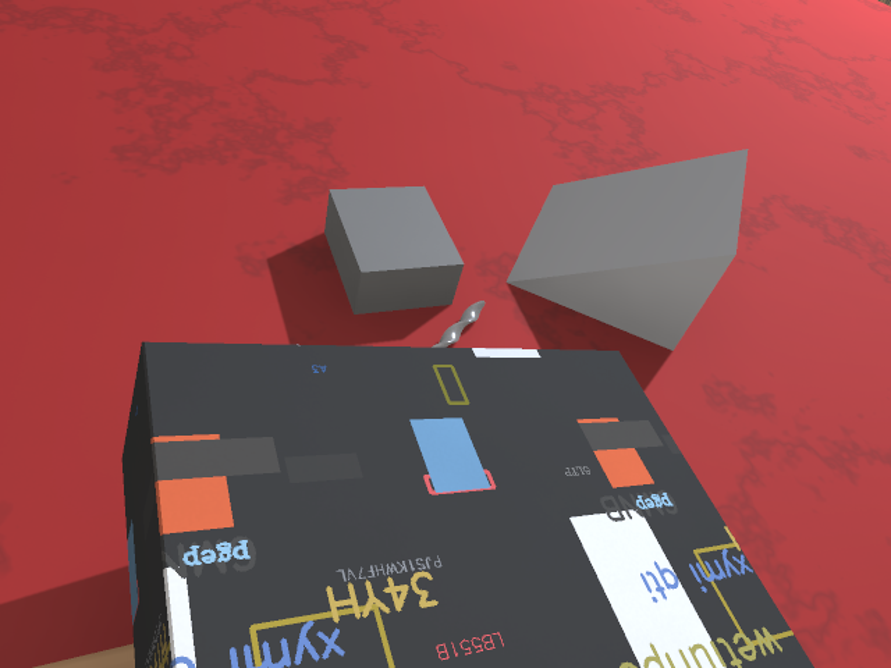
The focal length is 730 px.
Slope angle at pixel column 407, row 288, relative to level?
90°
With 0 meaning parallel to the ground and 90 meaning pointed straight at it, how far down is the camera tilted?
45°
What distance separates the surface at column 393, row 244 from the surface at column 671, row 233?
4.4 in
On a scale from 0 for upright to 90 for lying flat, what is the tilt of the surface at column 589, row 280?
0°
